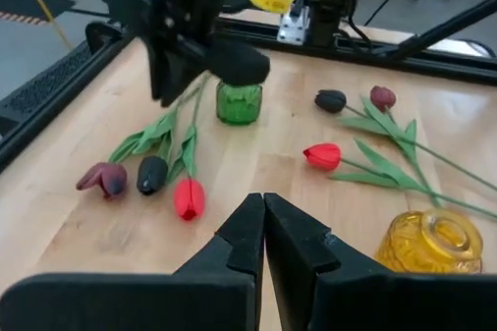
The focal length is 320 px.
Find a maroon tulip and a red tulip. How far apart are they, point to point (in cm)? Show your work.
Maroon tulip: at (105, 175), depth ≈ 35.8 cm
Red tulip: at (321, 153), depth ≈ 40.2 cm
Gap in the image plane ≈ 25.7 cm
Depth gap = 40.2 − 35.8 = 4.4 cm
Distance = √(gap in the image plane² + depth gap²) = √(25.7² + 4.4²) = 26.1 cm
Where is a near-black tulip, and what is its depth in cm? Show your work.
Position in the image: (153, 167)
Edge pixels: (150, 193), (154, 156)
Size in pixels = √((154 − 150)² + (193 − 156)²) = 37 px
Actual size ≈ 4.5 cm
Depth = focal length × actual size ÷ size in pixels = 320 × 4.5 ÷ 37 = 38.9 cm
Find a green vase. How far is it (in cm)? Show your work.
Position in the image: (238, 99)
Edge pixels: (216, 102), (260, 106)
Size in pixels = √((260 − 216)² + (106 − 102)²) = 44 px
Actual size ≈ 6.4 cm
Depth = focal length × actual size ÷ size in pixels = 320 × 6.4 ÷ 44 = 46.5 cm
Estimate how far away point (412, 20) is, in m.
2.87
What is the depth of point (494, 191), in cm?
40.9
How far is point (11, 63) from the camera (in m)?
2.13
